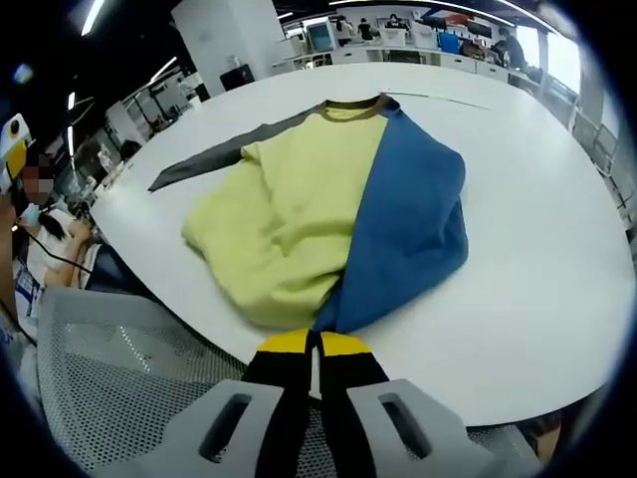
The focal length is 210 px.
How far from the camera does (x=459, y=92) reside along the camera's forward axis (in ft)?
1.206

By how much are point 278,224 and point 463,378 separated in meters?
0.212

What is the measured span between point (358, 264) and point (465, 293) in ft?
0.311

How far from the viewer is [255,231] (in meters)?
0.219

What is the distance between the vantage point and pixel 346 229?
0.166 meters

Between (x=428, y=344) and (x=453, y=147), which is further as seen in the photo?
(x=453, y=147)

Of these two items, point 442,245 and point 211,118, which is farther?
point 211,118

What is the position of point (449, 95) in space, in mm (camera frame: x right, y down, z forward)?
(347, -369, 356)

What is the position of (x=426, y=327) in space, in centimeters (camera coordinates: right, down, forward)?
(8.3, 6.4, 12.9)

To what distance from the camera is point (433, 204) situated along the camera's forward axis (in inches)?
6.38

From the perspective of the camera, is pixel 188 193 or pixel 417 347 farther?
pixel 188 193

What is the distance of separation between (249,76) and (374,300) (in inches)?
116.89

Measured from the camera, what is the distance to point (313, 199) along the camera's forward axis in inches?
7.65

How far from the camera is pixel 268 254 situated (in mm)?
181

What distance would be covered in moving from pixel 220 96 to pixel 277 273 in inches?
58.72

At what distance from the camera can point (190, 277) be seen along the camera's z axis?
213mm

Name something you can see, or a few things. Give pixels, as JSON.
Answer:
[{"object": "broad white tabletop", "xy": [528, 249]}]

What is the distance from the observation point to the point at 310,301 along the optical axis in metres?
0.135
